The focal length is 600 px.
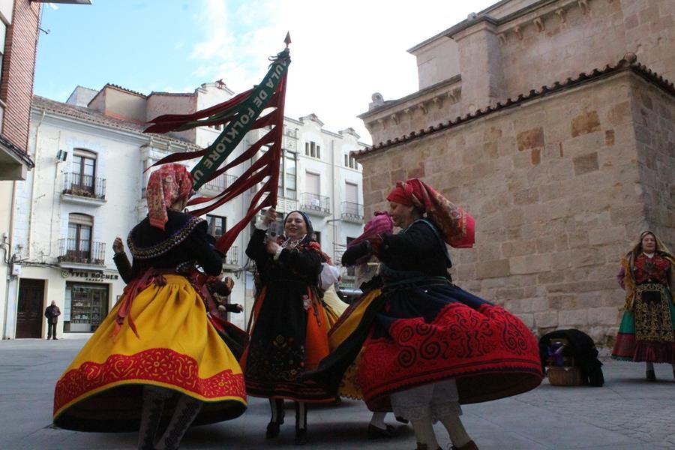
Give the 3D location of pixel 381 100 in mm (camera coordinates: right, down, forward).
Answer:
(1285, -3658, 17547)

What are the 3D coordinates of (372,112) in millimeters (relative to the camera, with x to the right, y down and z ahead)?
(1018, -3295, 17484)

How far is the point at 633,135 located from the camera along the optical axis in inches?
331

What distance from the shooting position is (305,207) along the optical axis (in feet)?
115

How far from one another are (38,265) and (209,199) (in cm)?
2360

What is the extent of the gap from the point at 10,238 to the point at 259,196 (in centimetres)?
2372

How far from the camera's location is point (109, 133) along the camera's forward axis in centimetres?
2905

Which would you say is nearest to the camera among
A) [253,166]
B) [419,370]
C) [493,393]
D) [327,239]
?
[419,370]

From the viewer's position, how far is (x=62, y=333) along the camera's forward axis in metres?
25.7

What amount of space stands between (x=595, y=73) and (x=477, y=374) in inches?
288

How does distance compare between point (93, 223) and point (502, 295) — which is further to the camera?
point (93, 223)

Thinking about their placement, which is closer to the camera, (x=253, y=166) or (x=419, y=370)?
(x=419, y=370)

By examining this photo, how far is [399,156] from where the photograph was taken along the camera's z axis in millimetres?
11531

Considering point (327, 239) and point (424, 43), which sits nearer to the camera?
point (424, 43)

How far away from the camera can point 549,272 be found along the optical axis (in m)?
9.03

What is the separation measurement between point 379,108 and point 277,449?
1466 centimetres

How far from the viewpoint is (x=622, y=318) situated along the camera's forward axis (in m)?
6.98

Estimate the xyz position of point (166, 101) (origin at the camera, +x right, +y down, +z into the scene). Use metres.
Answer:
(-9.34, -6.75, 32.78)

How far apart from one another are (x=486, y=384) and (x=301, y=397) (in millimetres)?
1154

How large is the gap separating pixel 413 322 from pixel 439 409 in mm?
519

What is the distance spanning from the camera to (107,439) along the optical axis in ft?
12.9

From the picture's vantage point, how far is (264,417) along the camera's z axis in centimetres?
483

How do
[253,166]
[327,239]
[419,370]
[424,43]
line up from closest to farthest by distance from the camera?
[419,370] < [253,166] < [424,43] < [327,239]
